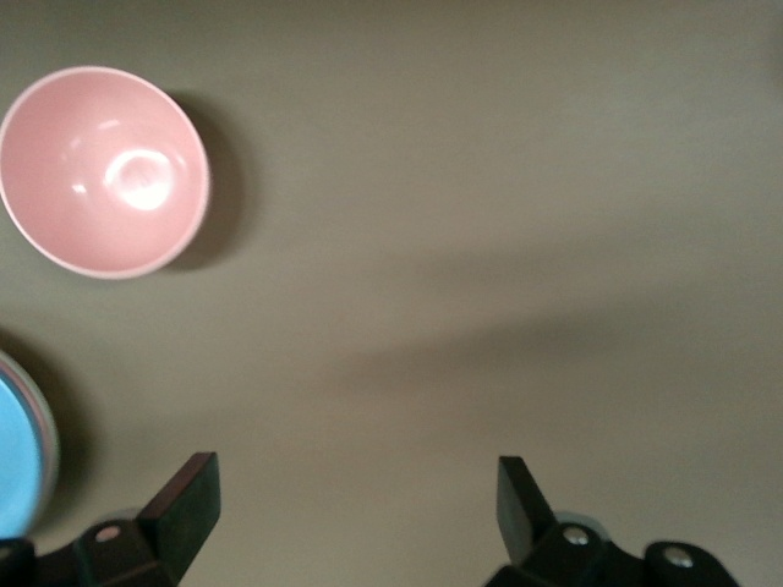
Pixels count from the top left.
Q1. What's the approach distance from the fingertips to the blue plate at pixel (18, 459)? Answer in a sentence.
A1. The along-axis distance from the fingertips to the blue plate at pixel (18, 459) works out to 19 cm.

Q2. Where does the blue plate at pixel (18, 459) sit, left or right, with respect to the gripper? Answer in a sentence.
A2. To reach the blue plate at pixel (18, 459), the hand has to go left.

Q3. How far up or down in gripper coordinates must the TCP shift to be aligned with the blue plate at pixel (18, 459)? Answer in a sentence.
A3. For the arm to point straight at the blue plate at pixel (18, 459), its up/down shift in the gripper frame is 9 cm down.

